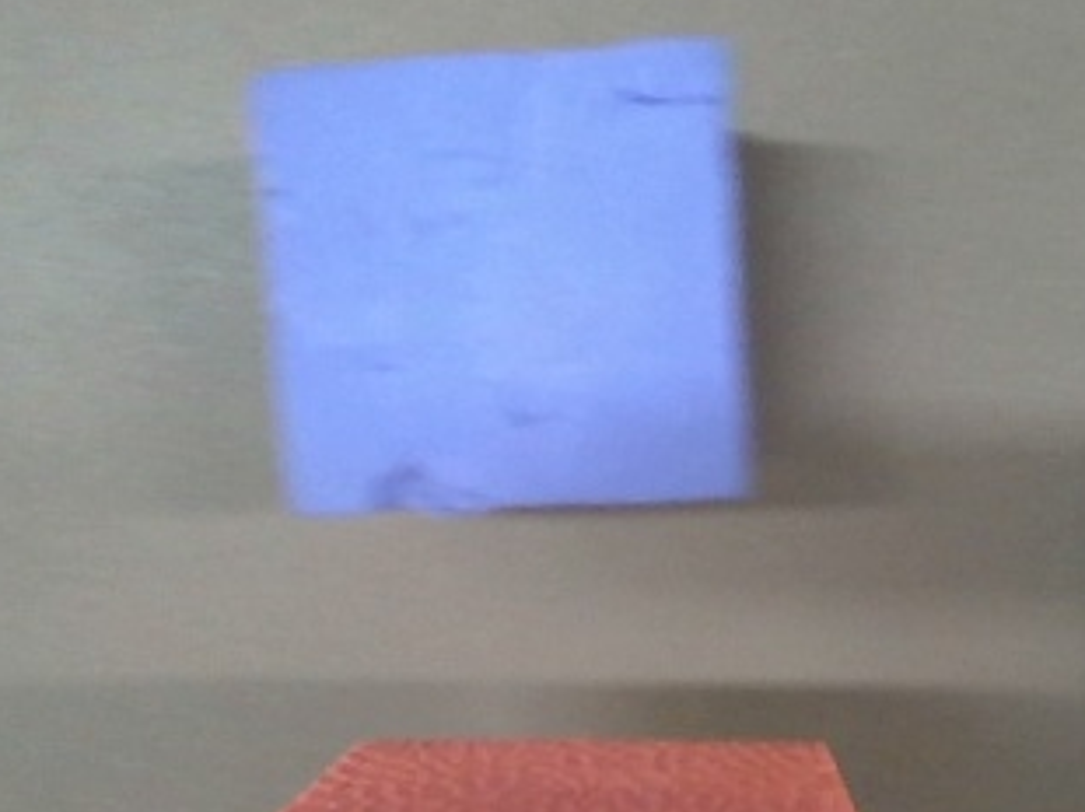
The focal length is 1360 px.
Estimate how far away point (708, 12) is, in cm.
22.6
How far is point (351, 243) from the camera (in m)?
0.17
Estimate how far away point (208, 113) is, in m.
0.23
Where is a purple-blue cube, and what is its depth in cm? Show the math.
Position in the image: (502, 229)
Edges: (269, 297), (741, 267)
Size in the image = √((741 - 269)² + (297 - 267)²) = 473 px
True size ≈ 6.1 cm
Depth = focal length · true size / size in the image = 1360 · 6.1 / 473 = 17.5 cm
